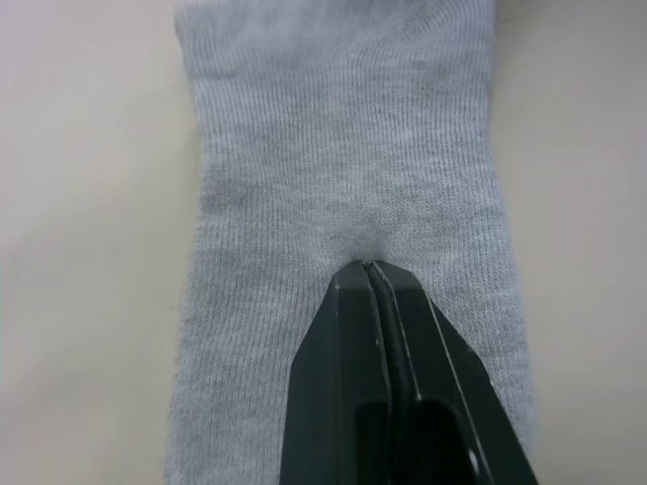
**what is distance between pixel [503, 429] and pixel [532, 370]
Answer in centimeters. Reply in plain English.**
Approximately 3.8 cm.

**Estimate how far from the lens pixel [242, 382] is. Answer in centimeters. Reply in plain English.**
It's about 8.5 cm away.

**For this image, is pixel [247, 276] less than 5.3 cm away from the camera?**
nope

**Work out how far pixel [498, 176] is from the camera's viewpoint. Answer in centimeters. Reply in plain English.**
Estimated at 9.6 cm.

